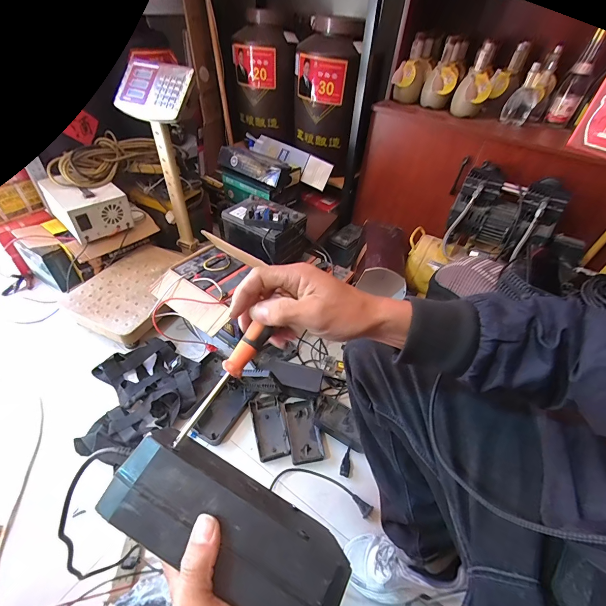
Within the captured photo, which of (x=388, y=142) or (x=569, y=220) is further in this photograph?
(x=388, y=142)

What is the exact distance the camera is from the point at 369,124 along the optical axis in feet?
3.701

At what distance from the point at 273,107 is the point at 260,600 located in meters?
1.434

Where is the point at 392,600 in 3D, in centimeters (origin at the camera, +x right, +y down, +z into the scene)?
(17.1, 57.1, 61.9)

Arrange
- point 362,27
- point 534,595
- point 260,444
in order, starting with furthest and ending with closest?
1. point 362,27
2. point 260,444
3. point 534,595

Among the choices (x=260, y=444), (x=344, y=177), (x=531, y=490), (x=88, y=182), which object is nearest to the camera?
(x=531, y=490)

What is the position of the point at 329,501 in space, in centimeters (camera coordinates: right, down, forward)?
(6.4, 47.3, 77.1)

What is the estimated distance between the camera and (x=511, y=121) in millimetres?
993

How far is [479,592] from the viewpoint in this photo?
1.057 feet

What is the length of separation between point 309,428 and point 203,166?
1.203 metres

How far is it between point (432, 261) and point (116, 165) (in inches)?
45.95

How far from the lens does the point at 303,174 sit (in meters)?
1.260

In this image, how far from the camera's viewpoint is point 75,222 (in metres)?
1.023

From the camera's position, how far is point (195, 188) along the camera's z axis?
4.316ft

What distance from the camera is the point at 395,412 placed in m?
0.473

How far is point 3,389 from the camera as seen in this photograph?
3.036ft

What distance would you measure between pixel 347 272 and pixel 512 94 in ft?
2.265

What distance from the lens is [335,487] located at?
78.8cm

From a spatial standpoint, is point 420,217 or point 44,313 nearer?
point 44,313

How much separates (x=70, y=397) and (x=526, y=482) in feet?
3.551

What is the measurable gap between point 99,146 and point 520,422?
139.1 cm

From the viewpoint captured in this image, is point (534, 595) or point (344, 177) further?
point (344, 177)

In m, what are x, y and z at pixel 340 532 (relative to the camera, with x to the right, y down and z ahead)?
(0.084, 0.515, 0.726)
